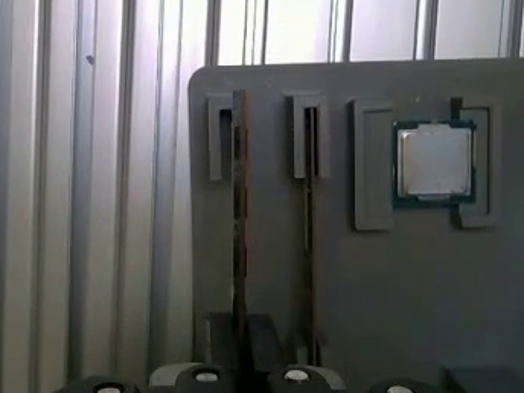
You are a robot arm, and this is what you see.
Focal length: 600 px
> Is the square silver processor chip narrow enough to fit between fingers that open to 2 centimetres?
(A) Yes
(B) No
B
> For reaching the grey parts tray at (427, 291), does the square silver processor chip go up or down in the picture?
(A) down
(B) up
A
